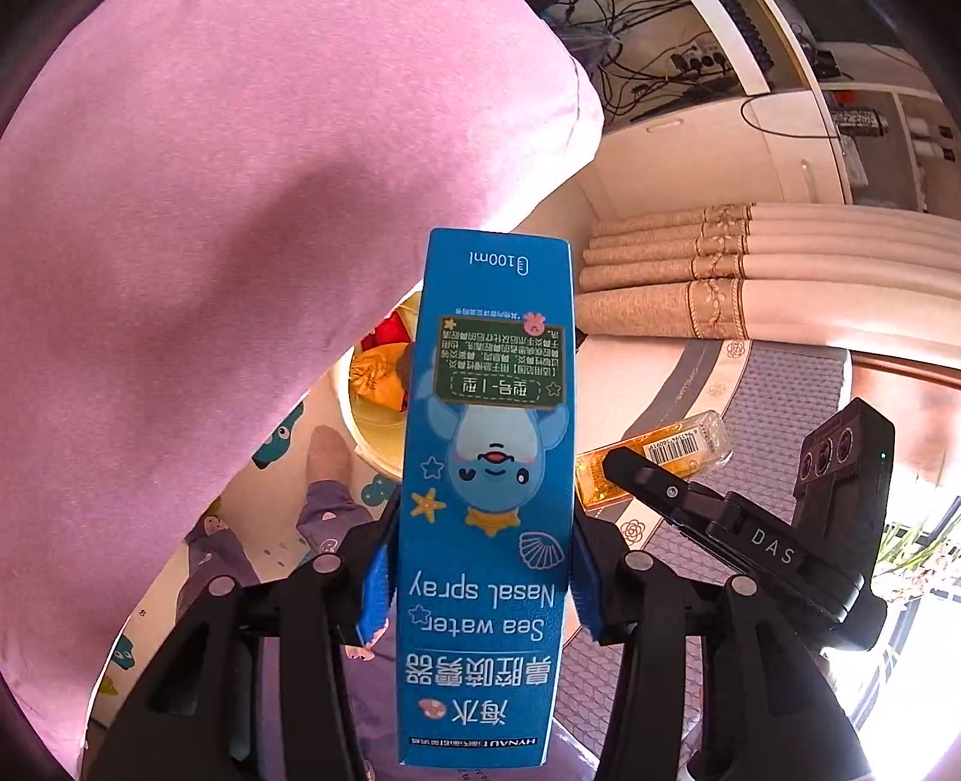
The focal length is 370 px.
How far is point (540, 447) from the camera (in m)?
0.087
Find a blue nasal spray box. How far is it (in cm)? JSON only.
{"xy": [488, 454], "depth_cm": 8.6}
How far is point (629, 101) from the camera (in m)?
0.741
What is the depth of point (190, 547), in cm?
47.2
